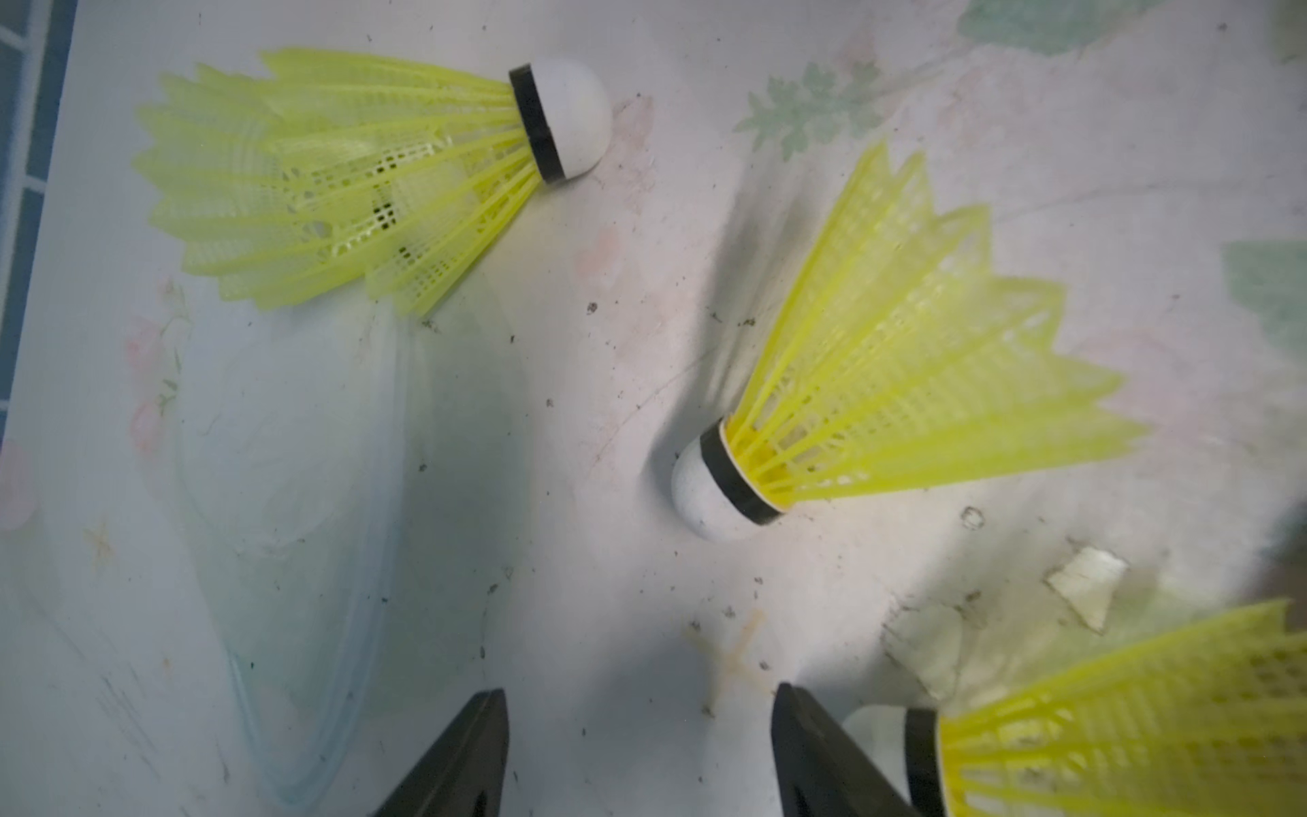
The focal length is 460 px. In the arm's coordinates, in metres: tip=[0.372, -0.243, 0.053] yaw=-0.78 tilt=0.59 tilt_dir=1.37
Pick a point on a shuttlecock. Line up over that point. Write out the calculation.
Shuttlecock: at (361, 165)
Spot straight below the gripper: (687, 621)
Gap right in the picture: about -0.078 m
Gap up in the picture: about 0.119 m
Picture right, in the arm's axes = (cos(yaw), sin(yaw)) = (cos(-0.78), sin(-0.78)) = (0.711, -0.703)
Picture up, in the arm's axes = (-sin(yaw), cos(yaw)) = (0.703, 0.711)
Move = gap right * picture right + gap up * picture up = -0.078 * (0.711, -0.703) + 0.119 * (0.703, 0.711) = (0.028, 0.139) m
New position = tip + move = (0.372, -0.243) + (0.028, 0.139) = (0.400, -0.104) m
Length of the move = sqrt(0.028^2 + 0.139^2) = 0.142 m
Lined up already (within 0.02 m)? 0.142 >= 0.02, so no
